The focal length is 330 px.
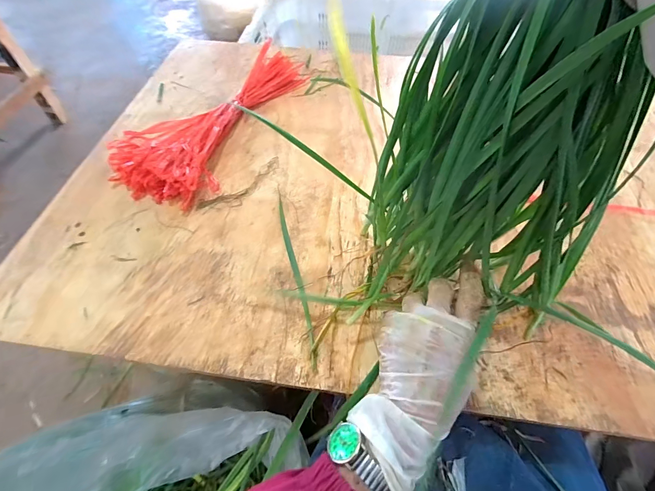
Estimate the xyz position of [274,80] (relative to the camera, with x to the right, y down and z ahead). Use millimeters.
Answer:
(-88, -274, 549)

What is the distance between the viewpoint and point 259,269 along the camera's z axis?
0.37 metres

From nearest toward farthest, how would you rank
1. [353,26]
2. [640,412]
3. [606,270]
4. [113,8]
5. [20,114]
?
[640,412] < [606,270] < [353,26] < [20,114] < [113,8]

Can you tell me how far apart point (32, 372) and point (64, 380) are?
0.10 metres

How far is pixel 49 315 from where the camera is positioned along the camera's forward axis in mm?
341

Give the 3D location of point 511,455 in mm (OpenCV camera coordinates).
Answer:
(192, 219, 345)

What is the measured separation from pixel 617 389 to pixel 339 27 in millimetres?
1089

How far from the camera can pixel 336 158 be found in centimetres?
47.1

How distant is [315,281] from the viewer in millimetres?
362

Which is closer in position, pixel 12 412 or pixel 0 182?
pixel 12 412

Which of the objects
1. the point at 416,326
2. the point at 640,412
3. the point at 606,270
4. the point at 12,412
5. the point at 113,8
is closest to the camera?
the point at 416,326

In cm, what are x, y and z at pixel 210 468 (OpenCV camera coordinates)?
(-13.6, 26.0, 38.5)

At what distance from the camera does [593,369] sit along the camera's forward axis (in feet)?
1.03

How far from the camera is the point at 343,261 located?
0.38 metres

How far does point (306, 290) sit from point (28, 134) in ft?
4.50

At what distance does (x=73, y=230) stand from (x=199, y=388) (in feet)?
1.15

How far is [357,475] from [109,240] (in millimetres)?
363

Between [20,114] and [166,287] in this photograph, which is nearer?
[166,287]

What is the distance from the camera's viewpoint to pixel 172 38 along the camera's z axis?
1601 mm

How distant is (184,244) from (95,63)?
6.156 ft

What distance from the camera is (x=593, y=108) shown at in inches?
7.45

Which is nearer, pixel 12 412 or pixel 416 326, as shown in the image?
pixel 416 326

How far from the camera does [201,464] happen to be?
0.38 meters
